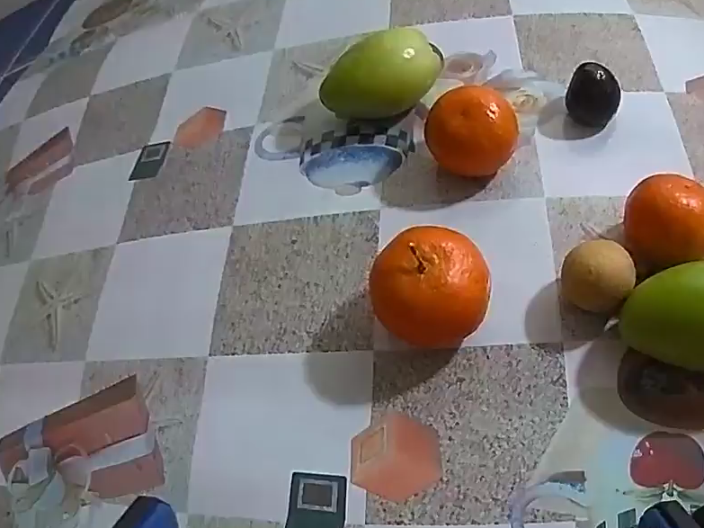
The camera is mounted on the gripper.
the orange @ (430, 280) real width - 39 millimeters
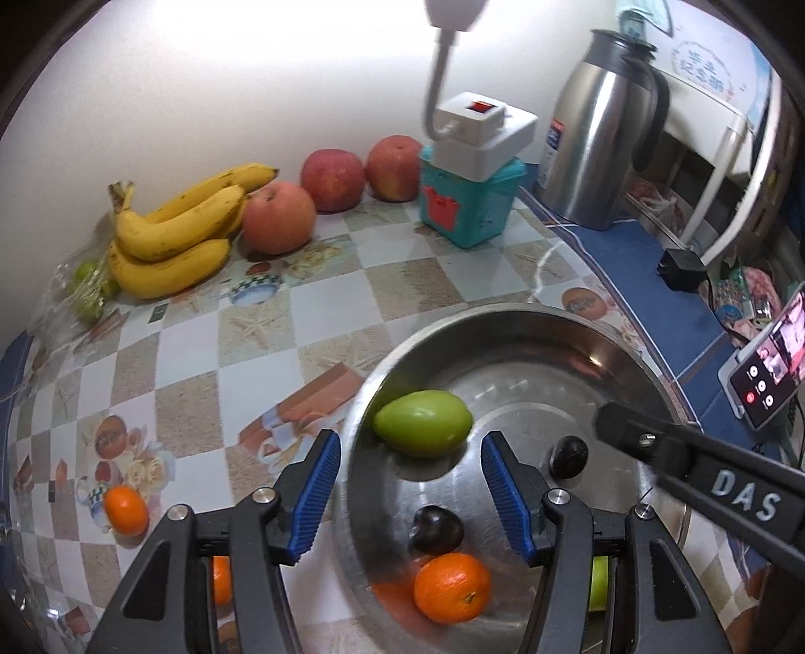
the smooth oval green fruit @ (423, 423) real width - 47 millimeters
